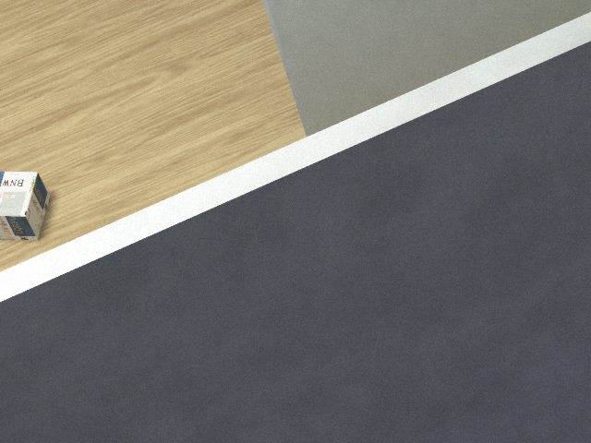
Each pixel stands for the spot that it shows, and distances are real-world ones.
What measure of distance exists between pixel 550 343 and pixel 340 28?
32.8 centimetres

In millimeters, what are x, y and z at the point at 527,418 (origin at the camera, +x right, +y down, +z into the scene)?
(166, 141, 1592)

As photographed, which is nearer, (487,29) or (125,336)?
(125,336)

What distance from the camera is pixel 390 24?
1.717m

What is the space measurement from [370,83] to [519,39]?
12.2 centimetres

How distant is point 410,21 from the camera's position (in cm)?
171.8

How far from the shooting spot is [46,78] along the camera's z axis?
1912 mm

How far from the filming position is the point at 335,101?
1.781 metres

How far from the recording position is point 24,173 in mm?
1807

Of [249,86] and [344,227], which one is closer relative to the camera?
[344,227]

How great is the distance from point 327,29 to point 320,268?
38.5 centimetres

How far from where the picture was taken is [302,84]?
5.771ft

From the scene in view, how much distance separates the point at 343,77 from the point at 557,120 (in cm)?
43.1

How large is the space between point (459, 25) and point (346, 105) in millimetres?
120

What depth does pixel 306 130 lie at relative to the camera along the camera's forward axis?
5.943ft

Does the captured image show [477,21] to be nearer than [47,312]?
No

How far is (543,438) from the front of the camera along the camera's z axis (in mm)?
1621

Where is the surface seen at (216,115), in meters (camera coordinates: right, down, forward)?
(-0.066, -0.088, 1.850)

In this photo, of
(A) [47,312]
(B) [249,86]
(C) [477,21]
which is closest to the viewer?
(A) [47,312]

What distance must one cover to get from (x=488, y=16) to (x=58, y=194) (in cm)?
38.7

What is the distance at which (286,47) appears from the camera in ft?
5.649

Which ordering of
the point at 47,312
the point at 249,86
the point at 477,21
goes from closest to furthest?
the point at 47,312 → the point at 477,21 → the point at 249,86

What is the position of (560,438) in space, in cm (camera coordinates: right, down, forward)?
(19.4, 15.9, 163.0)
